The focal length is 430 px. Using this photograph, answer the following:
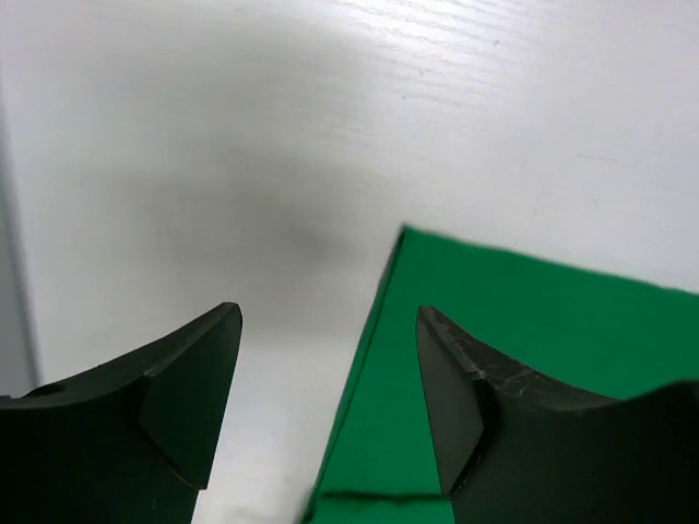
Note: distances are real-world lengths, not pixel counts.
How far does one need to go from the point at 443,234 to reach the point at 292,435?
166 mm

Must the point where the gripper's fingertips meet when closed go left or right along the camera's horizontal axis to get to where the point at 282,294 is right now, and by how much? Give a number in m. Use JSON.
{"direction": "left", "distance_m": 0.024}

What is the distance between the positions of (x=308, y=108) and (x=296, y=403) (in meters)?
0.175

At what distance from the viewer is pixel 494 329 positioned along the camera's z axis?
242mm

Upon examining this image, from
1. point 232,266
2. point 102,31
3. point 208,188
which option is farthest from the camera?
point 232,266

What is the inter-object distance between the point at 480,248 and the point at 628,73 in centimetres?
9.4

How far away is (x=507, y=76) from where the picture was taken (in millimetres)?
169

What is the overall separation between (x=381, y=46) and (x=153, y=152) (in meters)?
0.099

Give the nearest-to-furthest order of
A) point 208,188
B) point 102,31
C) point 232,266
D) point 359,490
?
point 102,31 < point 208,188 < point 232,266 < point 359,490

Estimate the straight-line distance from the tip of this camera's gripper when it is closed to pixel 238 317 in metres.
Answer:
0.031

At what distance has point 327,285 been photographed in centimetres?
21.7

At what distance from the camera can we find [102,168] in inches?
6.83

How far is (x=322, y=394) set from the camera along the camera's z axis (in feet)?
0.856

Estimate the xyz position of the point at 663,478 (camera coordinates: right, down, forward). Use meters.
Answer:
(0.029, 0.019, 0.039)

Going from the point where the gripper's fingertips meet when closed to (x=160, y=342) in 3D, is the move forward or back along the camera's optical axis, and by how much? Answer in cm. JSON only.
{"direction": "back", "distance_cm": 4.4}

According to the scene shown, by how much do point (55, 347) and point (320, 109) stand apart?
0.183 meters

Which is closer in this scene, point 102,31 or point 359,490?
point 102,31

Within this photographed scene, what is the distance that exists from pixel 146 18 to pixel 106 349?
0.532 ft

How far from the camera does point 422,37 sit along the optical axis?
159mm

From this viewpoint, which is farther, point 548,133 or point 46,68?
point 548,133

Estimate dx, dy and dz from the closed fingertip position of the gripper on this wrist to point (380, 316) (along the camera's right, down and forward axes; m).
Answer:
(0.026, 0.010, 0.081)

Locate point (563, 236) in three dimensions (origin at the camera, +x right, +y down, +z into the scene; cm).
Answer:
(11.1, -1.5, 21.4)

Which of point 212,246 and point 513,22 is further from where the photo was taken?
point 212,246

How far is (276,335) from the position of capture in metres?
0.232

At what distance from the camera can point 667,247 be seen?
0.224 meters

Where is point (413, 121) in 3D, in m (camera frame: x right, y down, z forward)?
(0.030, -0.059, 0.175)

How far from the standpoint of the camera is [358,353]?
244 mm
